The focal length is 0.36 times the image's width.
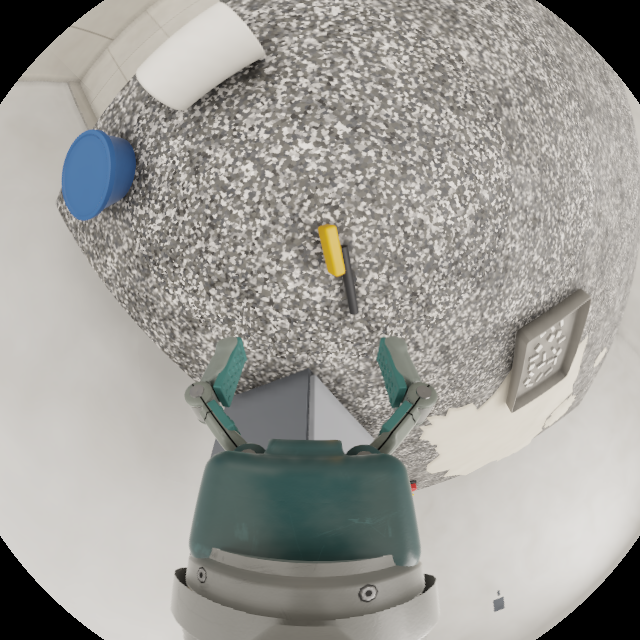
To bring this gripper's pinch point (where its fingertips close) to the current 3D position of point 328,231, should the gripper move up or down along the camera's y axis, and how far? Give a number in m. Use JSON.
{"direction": "up", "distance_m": 0.099}

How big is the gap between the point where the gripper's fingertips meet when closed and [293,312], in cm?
17.6

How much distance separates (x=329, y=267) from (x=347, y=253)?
0.080 ft

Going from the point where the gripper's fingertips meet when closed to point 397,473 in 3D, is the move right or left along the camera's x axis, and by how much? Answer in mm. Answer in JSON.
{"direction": "right", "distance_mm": 24}

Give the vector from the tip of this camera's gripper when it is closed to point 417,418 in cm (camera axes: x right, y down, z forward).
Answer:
(4.2, 2.3, -4.1)

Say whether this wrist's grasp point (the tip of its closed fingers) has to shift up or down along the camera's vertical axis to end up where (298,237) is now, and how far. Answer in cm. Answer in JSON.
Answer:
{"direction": "up", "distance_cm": 10.2}

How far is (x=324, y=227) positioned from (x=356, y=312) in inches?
4.35

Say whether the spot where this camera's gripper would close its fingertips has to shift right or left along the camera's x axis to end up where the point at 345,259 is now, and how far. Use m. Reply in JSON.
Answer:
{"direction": "right", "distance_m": 0.032}

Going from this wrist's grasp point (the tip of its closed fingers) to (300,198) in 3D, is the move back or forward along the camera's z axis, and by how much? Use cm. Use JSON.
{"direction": "forward", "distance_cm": 9.4}

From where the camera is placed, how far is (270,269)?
258 mm

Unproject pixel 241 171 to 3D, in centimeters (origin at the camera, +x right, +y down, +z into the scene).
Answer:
(-8.0, -15.1, 19.4)

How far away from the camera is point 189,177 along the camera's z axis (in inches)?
7.53

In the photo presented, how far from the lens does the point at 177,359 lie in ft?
1.124

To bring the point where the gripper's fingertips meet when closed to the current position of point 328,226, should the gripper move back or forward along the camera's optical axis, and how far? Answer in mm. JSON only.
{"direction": "forward", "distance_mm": 94}

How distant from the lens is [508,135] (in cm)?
14.8

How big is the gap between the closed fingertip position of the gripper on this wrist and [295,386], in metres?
0.226

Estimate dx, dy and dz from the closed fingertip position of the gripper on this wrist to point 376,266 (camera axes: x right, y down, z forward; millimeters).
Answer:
(69, -76, 137)

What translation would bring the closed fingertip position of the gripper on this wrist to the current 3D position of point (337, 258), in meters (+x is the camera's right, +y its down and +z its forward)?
(0.022, -0.077, 0.110)

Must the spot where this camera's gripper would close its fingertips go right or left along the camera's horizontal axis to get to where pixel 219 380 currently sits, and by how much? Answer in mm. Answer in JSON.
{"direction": "left", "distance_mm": 38}

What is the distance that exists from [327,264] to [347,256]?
2.3 cm
